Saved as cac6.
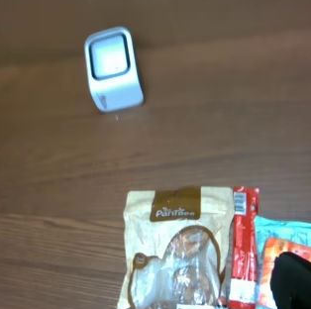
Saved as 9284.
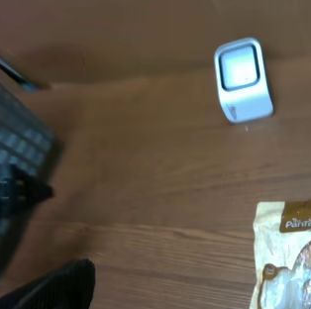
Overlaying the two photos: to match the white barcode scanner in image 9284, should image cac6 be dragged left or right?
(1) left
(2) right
(2) right
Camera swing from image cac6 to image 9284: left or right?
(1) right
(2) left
(2) left
